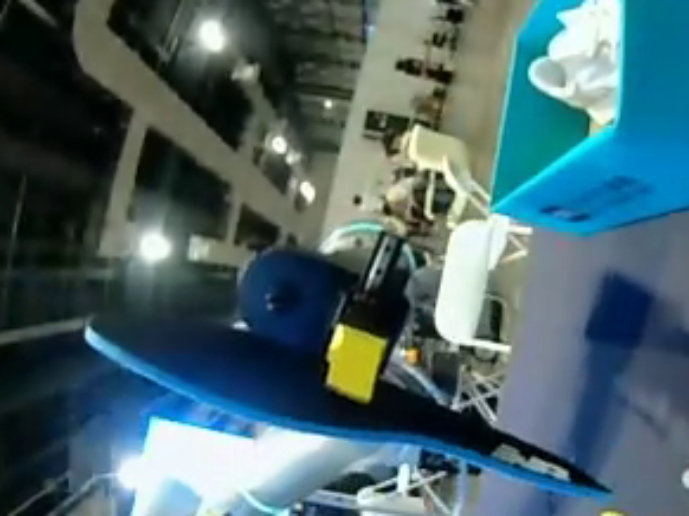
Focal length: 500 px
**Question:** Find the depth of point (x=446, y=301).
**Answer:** Maybe 1.68 m.

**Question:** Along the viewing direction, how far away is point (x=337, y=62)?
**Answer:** Around 7.18 m.

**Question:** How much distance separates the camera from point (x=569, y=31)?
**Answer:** Point (x=569, y=31) sits about 0.51 m away.

